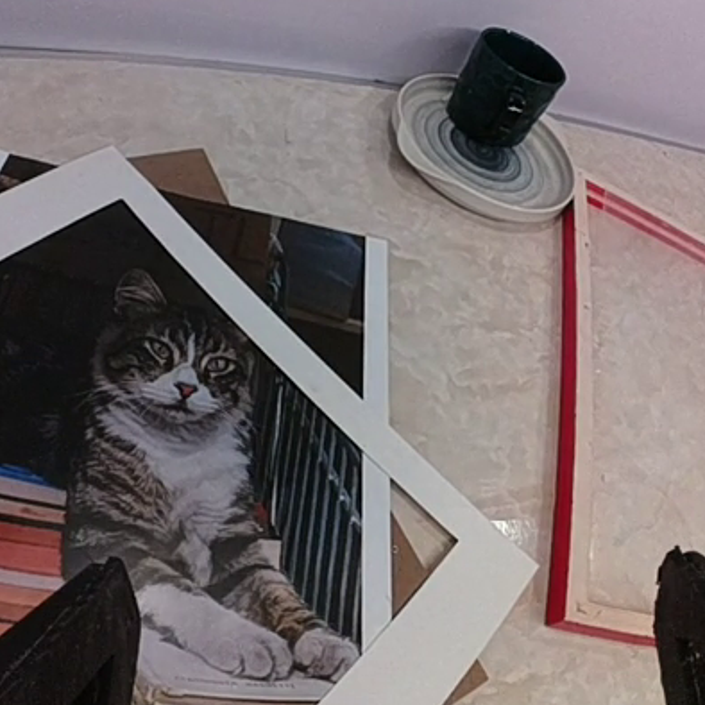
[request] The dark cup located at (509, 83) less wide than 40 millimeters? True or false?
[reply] false
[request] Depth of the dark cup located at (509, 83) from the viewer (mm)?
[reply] Seen from the camera, the dark cup located at (509, 83) lies at a depth of 520 millimeters.
